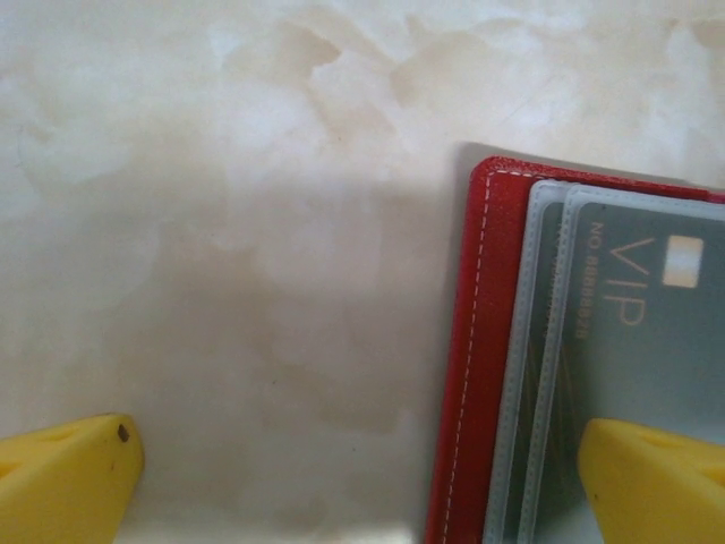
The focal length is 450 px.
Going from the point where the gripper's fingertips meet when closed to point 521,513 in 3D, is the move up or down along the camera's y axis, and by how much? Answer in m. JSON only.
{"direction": "down", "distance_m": 0.018}

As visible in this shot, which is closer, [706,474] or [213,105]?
[706,474]

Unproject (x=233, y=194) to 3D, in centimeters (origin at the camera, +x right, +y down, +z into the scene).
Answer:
(-2.6, -1.7, 9.4)

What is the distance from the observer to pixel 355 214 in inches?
3.85

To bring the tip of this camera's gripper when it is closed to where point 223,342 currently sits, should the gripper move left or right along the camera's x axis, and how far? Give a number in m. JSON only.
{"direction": "left", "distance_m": 0.029}

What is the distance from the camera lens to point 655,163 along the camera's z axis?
4.18 inches

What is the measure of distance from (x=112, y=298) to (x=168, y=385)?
0.022 metres

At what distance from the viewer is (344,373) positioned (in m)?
0.100

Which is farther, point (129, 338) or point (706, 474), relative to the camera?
point (129, 338)

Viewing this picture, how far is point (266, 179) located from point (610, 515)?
95 mm

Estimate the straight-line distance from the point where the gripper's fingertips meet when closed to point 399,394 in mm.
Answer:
14

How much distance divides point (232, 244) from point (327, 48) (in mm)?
47

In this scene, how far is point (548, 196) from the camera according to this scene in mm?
94

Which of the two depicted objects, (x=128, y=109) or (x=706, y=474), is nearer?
(x=706, y=474)

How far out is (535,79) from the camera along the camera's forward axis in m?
0.101

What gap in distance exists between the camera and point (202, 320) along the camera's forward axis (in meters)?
0.095

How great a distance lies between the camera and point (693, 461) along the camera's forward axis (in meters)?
0.071

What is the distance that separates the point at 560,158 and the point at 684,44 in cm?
4.2

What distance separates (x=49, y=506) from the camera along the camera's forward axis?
6.9cm

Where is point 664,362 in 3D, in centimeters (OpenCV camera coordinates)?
(7.0, 2.0, 10.0)

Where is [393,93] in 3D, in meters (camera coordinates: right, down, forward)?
(0.008, -0.040, 0.097)

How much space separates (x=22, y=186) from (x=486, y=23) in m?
0.105

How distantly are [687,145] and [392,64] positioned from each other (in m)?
0.075

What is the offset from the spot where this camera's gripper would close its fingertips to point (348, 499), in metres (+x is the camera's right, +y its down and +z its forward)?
(-0.002, 0.017, 0.008)

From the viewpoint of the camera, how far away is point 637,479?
3.02 inches
